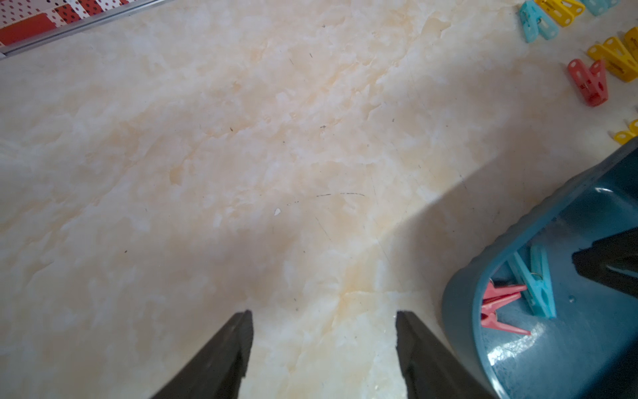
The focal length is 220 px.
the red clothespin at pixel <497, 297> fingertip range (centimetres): 17.3
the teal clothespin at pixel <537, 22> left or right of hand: right
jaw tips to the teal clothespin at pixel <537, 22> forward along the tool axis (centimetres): 27.5
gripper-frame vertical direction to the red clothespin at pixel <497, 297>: down
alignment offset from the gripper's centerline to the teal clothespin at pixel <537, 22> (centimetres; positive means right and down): (26.6, -14.3)
